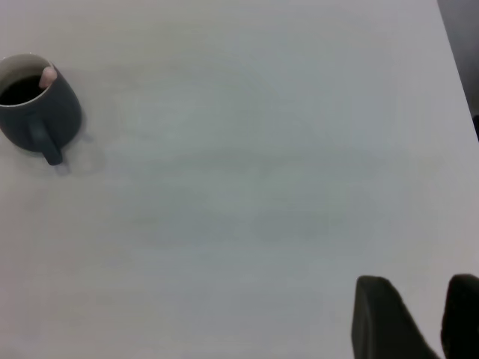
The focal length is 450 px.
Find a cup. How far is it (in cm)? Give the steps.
Position in the image: (36, 105)
Edges: (41, 57), (41, 152)
Span in pixels = 152 - 57 = 95 px
Real span ~ 11.1 cm
Distance = focal length * real span / span in pixels = 450 * 11.1 / 95 = 52.6 cm
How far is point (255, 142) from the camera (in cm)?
55.9
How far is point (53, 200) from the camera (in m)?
0.517
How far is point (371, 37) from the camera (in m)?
0.648
